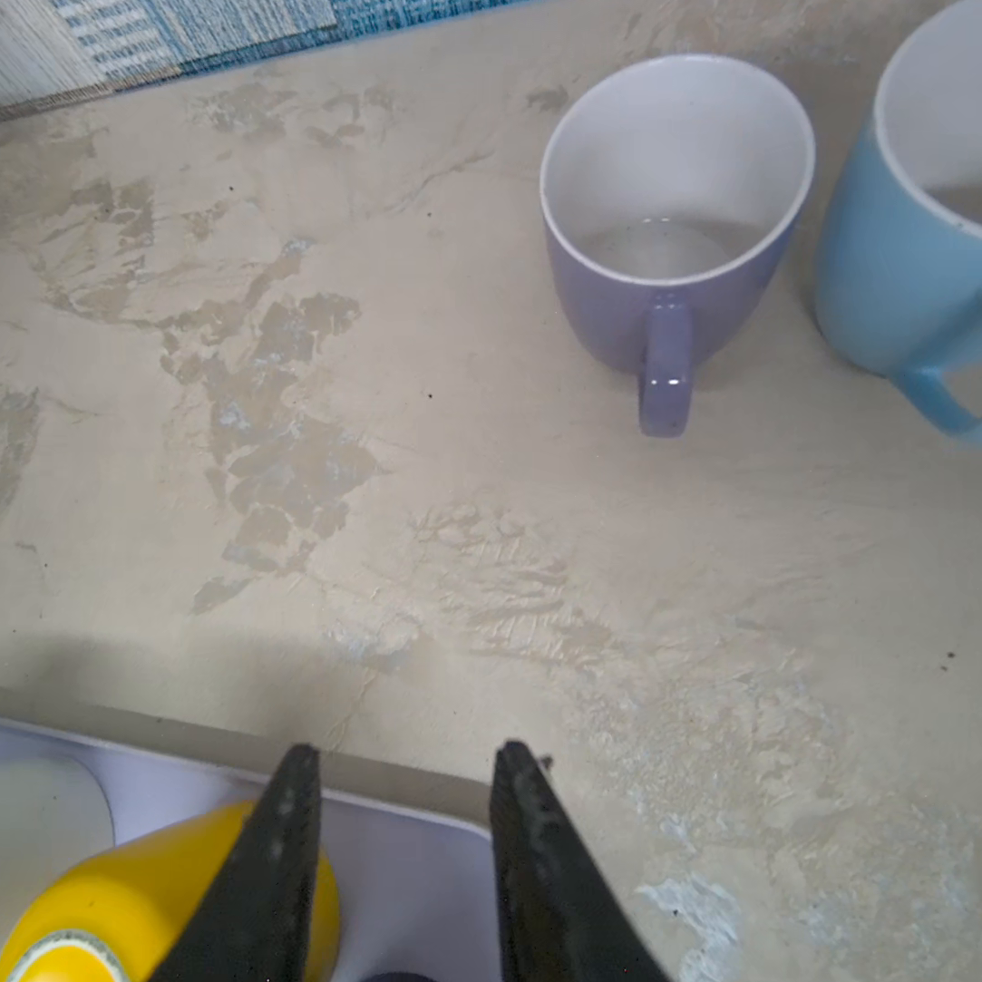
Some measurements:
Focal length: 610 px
Question: To push the lilac mug off the farther of the photo's left and right edges, which side of it do I poke, right or left?
Answer: right

Question: If I push the lilac mug from its right side, will it move toward the centre or away from the centre of the photo?
Answer: toward the centre

